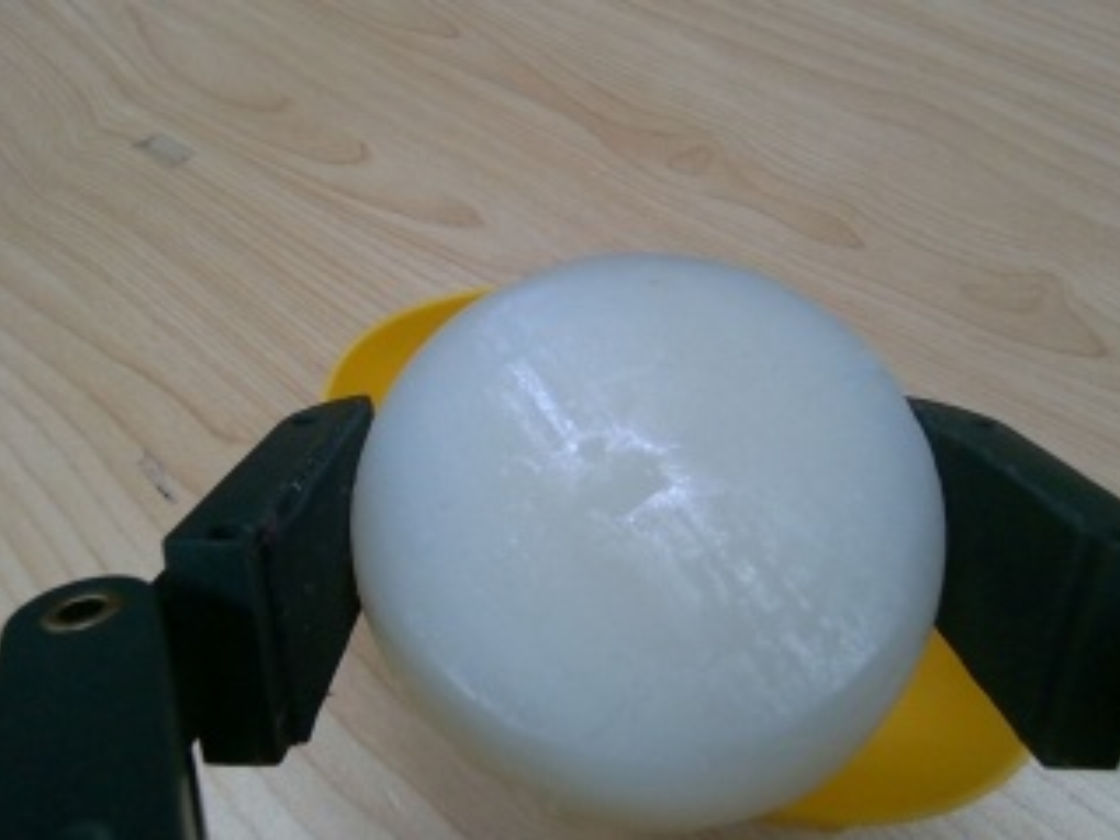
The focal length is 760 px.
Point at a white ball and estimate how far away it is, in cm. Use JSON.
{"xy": [649, 537], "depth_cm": 7.2}
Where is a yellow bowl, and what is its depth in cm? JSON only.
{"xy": [943, 750], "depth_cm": 10.5}
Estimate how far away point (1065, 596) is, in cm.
7.0
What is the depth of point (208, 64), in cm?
27.8
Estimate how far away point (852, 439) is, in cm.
7.8
